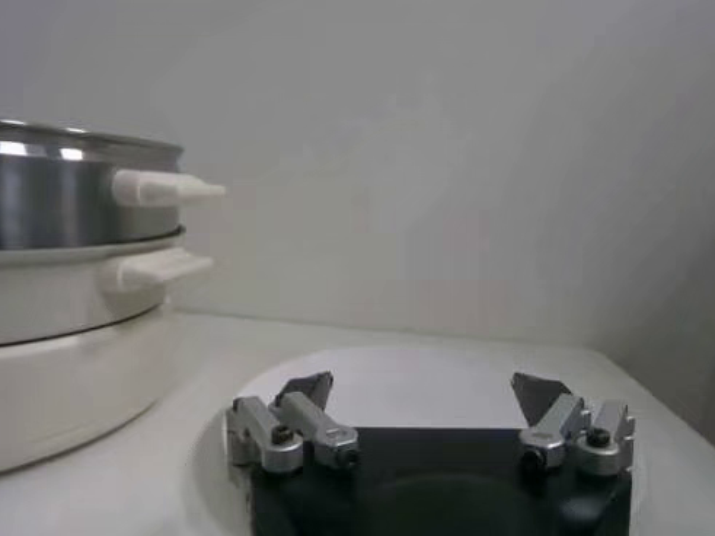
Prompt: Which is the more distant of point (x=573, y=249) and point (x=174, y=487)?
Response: point (x=573, y=249)

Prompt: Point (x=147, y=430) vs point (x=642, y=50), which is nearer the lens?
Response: point (x=147, y=430)

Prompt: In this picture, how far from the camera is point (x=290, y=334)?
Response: about 638 millimetres

